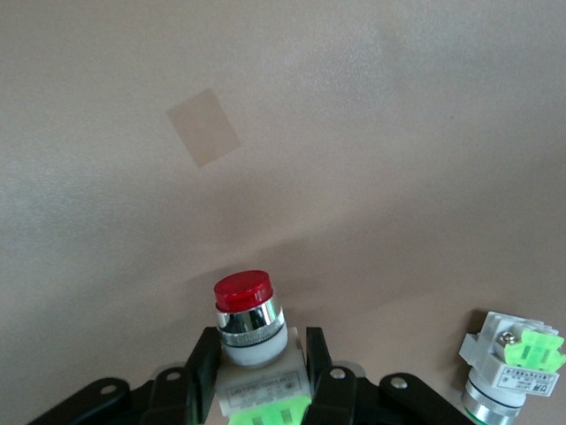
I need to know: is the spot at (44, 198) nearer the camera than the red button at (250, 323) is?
nope
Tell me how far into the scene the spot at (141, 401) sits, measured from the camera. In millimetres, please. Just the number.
110
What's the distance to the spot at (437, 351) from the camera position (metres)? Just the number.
0.201
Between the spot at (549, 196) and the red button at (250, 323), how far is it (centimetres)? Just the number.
17.6
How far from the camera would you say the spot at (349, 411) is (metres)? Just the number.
0.092
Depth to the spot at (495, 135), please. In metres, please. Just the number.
0.176
